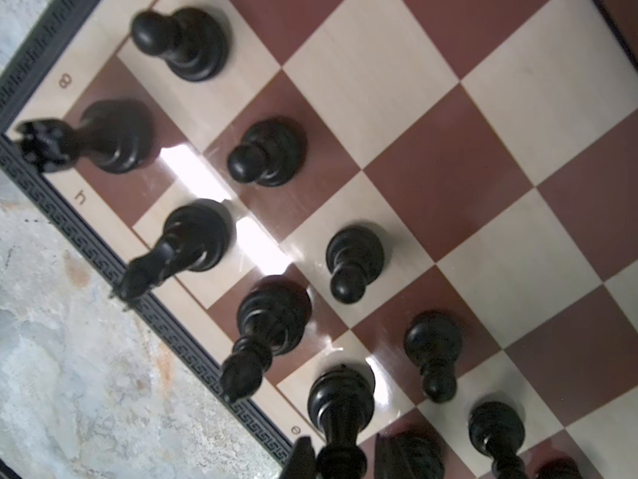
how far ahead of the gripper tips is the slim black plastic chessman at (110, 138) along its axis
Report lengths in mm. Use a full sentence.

The approach depth from the fingertips to the slim black plastic chessman at (110, 138) is about 36 mm.

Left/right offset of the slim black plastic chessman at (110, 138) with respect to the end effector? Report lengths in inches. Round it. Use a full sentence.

The left/right displacement of the slim black plastic chessman at (110, 138) relative to the tool tip is 2 in left.

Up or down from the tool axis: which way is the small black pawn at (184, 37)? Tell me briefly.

It's up in the gripper's frame.

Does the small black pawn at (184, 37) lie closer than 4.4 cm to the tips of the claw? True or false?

False

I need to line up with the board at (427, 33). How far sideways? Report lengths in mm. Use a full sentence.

The side-to-side move that centers the gripper on the board at (427, 33) is 21 mm right.

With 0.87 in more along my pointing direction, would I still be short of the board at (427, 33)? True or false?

True

